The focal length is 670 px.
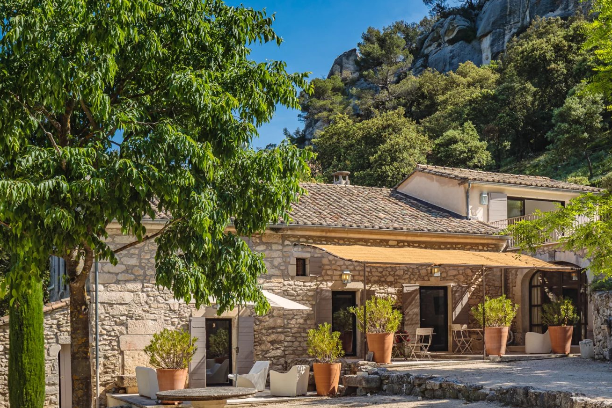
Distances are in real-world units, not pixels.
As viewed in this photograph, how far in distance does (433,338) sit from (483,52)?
41.3 meters

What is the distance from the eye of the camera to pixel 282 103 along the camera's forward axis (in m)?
7.74

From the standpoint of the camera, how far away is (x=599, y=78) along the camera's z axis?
713cm

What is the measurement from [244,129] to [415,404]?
21.1 feet

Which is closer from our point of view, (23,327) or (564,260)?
(23,327)

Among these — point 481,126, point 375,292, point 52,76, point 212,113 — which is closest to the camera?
point 52,76

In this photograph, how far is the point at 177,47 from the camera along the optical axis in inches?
289

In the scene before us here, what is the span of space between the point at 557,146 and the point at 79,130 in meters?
29.8

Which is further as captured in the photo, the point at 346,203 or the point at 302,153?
the point at 346,203

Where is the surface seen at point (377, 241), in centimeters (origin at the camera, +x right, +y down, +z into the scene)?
(190, 100, 1772)

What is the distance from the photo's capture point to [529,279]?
67.5ft

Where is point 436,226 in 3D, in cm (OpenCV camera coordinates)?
(370, 63, 1887)

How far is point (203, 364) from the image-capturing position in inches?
597

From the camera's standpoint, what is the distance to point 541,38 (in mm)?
40059

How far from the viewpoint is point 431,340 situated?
17951mm

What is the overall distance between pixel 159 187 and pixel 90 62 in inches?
50.7

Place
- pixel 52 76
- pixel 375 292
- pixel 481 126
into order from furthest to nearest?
pixel 481 126 → pixel 375 292 → pixel 52 76

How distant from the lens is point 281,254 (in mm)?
16302

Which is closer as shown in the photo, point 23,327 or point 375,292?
point 23,327

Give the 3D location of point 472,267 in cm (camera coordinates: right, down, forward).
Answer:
(460, 175, 1826)

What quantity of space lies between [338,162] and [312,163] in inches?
125

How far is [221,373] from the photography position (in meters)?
16.0

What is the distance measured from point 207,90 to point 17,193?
6.85 feet
